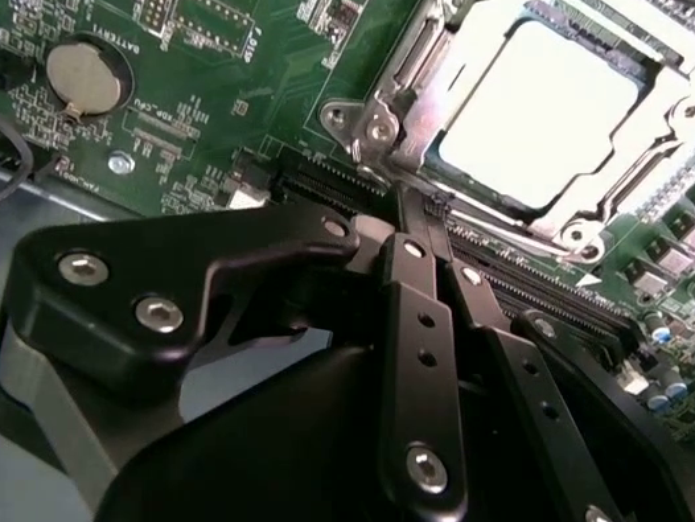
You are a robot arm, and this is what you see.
[request] Is it the case that point (308, 198) lies farther from the camera than point (291, 442)?
[reply] yep
[request] How far apart are point (646, 94) and point (488, 312) in real space, point to point? Give it in centimeters. Reply in plain English.
[reply] Roughly 7.6 cm in a straight line.
[request] Distance of point (291, 442) relative to point (42, 212)? Give it in centimeters. Reply in plain English.
[reply] Best guess: 13.3 cm.
[request] For the log: distance between point (268, 257) and point (308, 198)? Give it in centimeters. Reply in plain English.
[reply] 7.2 cm or so.
[request] distance from camera to point (42, 212)? Give it in centimeters. Reply in plain English.
[reply] 16.2 cm from the camera.
[request] How far into the scene is point (61, 385), counting from the camera? Give it in centimeters. Reply in plain English.
[reply] Approximately 6.8 cm.
[request] what depth is point (488, 312) at
Give it in centimeters. Reply in plain English.
[reply] 11.2 cm from the camera.
